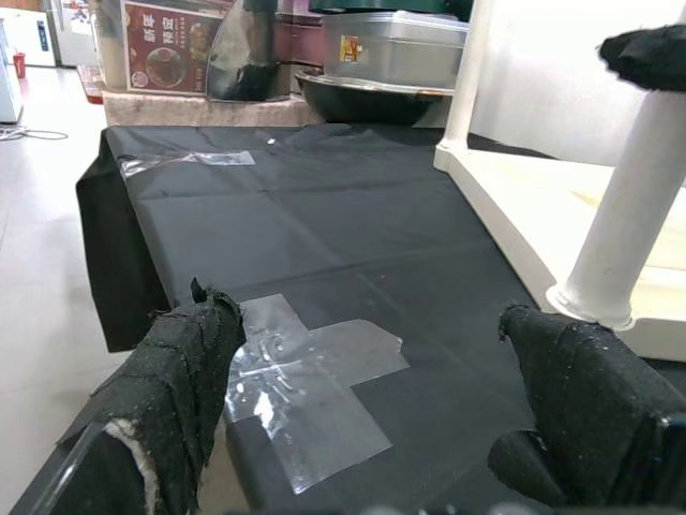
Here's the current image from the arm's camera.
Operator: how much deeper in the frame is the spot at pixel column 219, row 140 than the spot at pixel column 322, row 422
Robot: 47.1 cm
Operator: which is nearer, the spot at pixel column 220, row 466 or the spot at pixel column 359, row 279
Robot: the spot at pixel column 220, row 466
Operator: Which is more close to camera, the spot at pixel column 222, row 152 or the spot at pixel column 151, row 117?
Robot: the spot at pixel column 222, row 152
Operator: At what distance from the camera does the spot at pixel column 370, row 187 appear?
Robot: 56.7 cm
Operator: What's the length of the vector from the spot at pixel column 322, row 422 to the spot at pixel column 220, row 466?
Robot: 5.3 cm
